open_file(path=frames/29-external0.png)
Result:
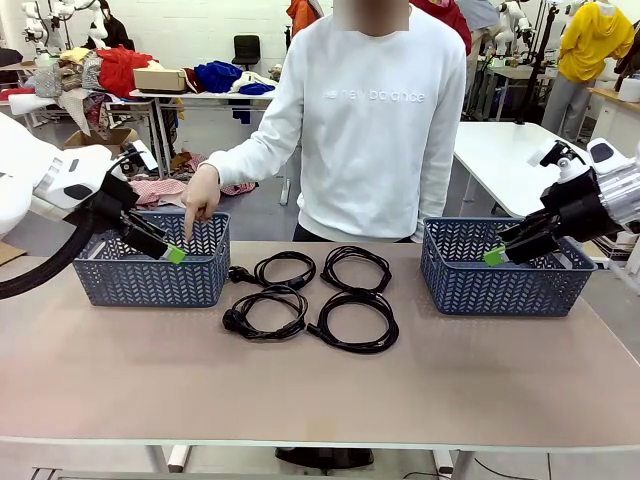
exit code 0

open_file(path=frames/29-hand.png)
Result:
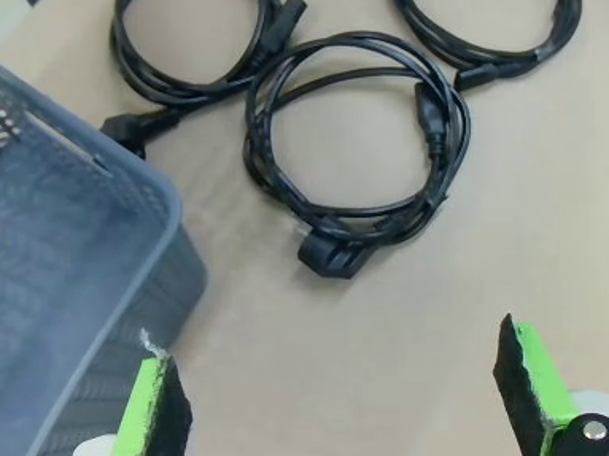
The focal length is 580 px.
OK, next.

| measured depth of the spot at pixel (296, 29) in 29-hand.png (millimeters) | 441 |
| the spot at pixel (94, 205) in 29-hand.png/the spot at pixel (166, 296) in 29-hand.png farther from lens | spot at pixel (94, 205) in 29-hand.png |
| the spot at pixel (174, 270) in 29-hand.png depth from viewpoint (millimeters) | 296 |
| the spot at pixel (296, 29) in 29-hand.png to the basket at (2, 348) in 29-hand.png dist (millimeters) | 329 |
